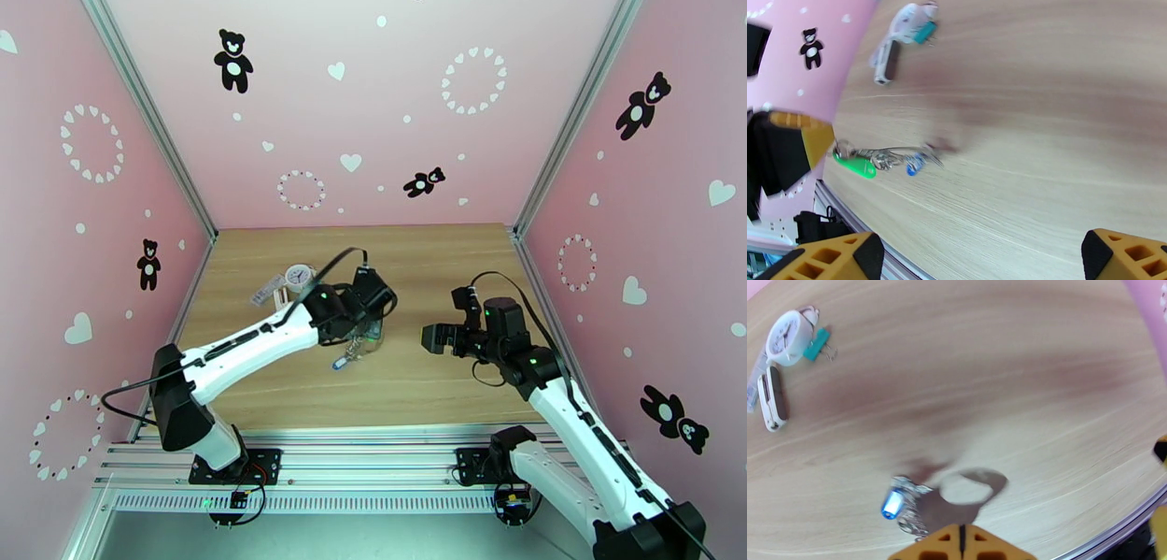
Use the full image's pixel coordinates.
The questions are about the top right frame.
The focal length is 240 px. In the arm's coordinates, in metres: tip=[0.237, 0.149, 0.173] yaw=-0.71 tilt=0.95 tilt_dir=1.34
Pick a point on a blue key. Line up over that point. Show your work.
Blue key: at (914, 167)
Spot straight below the gripper: (1068, 221)
Offset right in the image ≈ -0.229 m
Offset up in the image ≈ 0.082 m
Image right, in the arm's axes = (cos(yaw), sin(yaw)) = (cos(-0.71), sin(-0.71)) = (0.758, -0.652)
Image up, in the arm's axes = (-sin(yaw), cos(yaw)) = (0.652, 0.758)
Move = offset right * image right + offset up * image up = -0.229 * (0.758, -0.652) + 0.082 * (0.652, 0.758) = (-0.120, 0.211) m
Target = tip + move = (0.237, 0.149) + (-0.120, 0.211) = (0.117, 0.360) m
Distance to move = sqrt((-0.120)^2 + 0.211^2) = 0.243 m
Lined up already (within 0.02 m)? 0.243 >= 0.02, so no
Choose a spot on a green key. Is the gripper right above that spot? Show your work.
Green key: at (856, 167)
Spot straight below the gripper: (1068, 221)
Offset right in the image ≈ -0.155 m
Offset up in the image ≈ 0.051 m
Image right, in the arm's axes = (cos(yaw), sin(yaw)) = (cos(-0.71), sin(-0.71)) = (0.758, -0.652)
Image up, in the arm's axes = (-sin(yaw), cos(yaw)) = (0.652, 0.758)
Move = offset right * image right + offset up * image up = -0.155 * (0.758, -0.652) + 0.051 * (0.652, 0.758) = (-0.084, 0.140) m
Target = tip + move = (0.237, 0.149) + (-0.084, 0.140) = (0.153, 0.289) m
Distance to move = sqrt((-0.084)^2 + 0.140^2) = 0.163 m
Lined up (within 0.02 m)? 0.163 >= 0.02, so no
